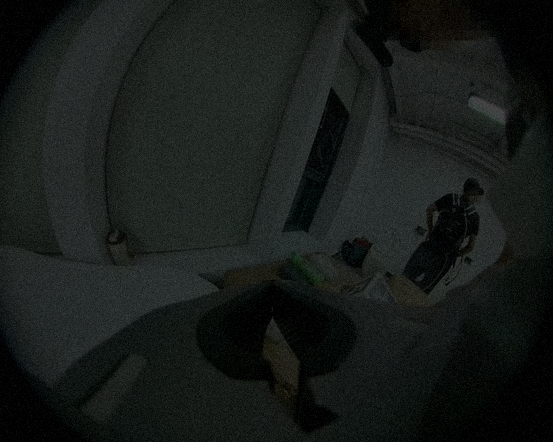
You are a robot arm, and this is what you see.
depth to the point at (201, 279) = 45.1 centimetres
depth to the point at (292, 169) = 64.1 centimetres
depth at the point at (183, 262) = 58.9 centimetres
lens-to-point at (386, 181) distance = 192.5 centimetres
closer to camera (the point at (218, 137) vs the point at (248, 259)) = The point at (218, 137)
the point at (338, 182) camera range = 125.9 centimetres
